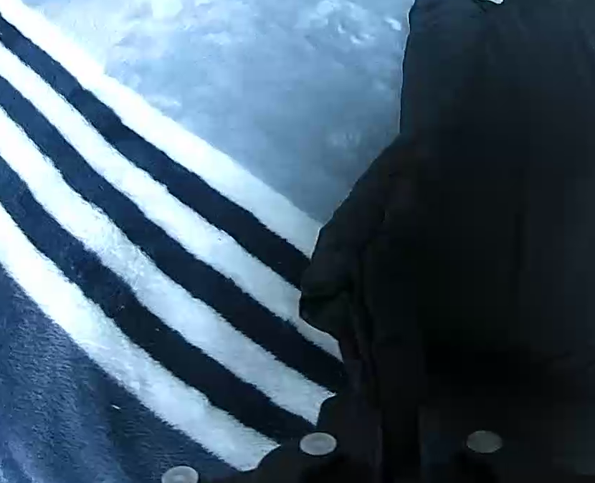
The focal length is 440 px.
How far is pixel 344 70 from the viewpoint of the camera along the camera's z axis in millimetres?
207

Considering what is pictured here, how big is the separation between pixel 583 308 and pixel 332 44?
174 millimetres

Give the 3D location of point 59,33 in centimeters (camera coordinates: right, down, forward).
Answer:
(-11.9, -9.6, 17.2)

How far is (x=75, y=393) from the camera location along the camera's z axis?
122 mm

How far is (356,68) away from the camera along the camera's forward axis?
0.692ft

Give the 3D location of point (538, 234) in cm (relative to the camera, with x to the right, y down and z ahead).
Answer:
(8.5, -0.3, 14.0)

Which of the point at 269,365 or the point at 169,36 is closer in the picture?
the point at 269,365

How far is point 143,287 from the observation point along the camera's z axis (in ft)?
0.463

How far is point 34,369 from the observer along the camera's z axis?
120mm

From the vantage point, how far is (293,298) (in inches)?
6.07

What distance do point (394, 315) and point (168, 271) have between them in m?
0.076

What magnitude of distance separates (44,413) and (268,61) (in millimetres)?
172

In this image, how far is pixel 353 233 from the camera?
147 millimetres

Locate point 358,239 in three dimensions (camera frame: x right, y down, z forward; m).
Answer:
(0.020, -0.001, 0.146)

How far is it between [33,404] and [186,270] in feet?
0.233

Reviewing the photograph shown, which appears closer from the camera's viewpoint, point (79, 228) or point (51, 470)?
point (51, 470)

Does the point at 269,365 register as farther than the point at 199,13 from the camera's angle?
No

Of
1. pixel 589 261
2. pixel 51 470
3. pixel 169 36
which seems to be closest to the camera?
pixel 51 470

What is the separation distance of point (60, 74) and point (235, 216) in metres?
0.105

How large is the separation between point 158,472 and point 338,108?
16.5cm

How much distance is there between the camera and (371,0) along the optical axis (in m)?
0.245

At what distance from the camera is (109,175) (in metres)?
0.154

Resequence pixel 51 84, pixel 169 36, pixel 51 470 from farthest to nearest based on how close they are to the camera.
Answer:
pixel 169 36
pixel 51 84
pixel 51 470
